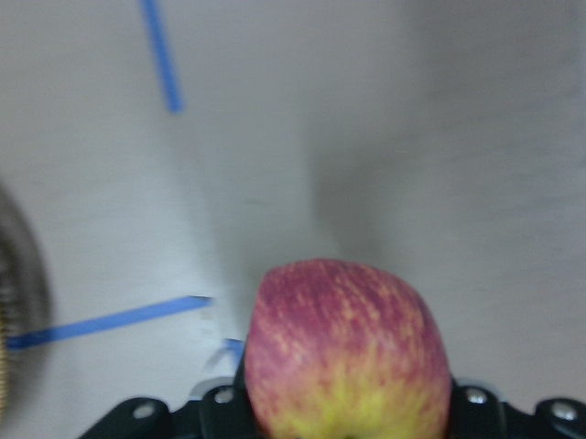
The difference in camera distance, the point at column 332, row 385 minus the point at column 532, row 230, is -0.161 metres.
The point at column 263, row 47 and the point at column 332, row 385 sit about 0.201 metres from each other.
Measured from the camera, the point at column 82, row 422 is 0.293 metres away.
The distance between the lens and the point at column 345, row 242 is 0.266 metres.
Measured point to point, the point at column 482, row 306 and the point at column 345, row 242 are 0.097 metres apart.
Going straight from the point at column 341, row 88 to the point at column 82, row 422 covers 0.281 metres.
